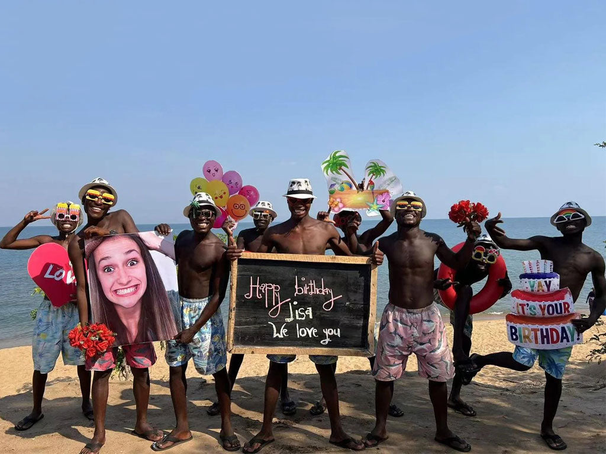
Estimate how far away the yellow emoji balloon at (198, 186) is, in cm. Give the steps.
Endpoints: (189, 186), (207, 186)
Physical span ~ 29.8 cm
Apparent span = 207 - 189 = 18 px
Focal length ~ 420 px
Depth = focal length * physical span / apparent span = 420 * 29.8 / 18 = 695.3 cm
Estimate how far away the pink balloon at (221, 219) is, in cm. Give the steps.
Endpoints: (223, 208), (217, 228)
Physical span ~ 32.1 cm
Apparent span = sqrt((223 - 217)**2 + (228 - 208)**2) = 21 px
Depth = focal length * physical span / apparent span = 420 * 32.1 / 21 = 642.0 cm
